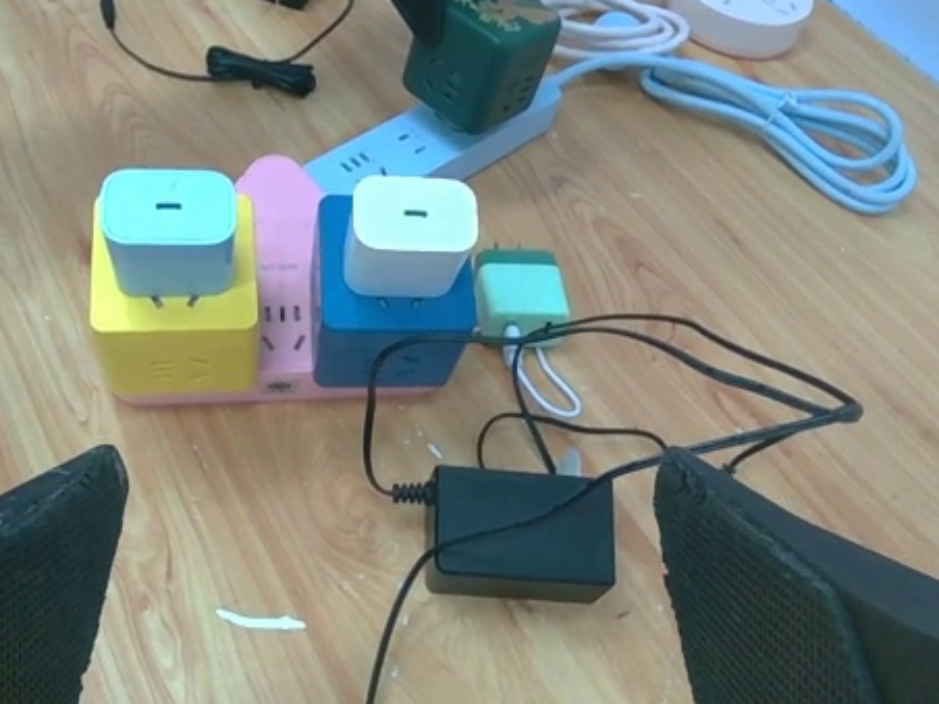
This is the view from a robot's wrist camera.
Scanning this photo from top to bottom, which do you reach first, the white power strip at (410, 146) or the blue cube at (362, 322)?
[a] the white power strip [b] the blue cube
Answer:
a
To make 'the yellow cube at (177, 345) is ___ the camera than the white power strip at (410, 146)' true, which would you put in the blank, closer to or farther from?
[a] farther from [b] closer to
Answer:
b
Suppose the camera were aimed squarely at the yellow cube at (177, 345). Which way, left or right, should it pan to center the blue cube at (362, 322)?
[a] right [b] left
Answer:
a
Considering only the yellow cube at (177, 345) and the white power strip at (410, 146), is the yellow cube at (177, 345) in the foreground or the background?
[a] the background [b] the foreground
Answer:
b
If someone pokes the right side of the blue cube at (362, 322) from the camera's perspective, does it slide closer or farther with respect to the yellow cube at (177, 345)?
[a] farther [b] closer
Answer:
b
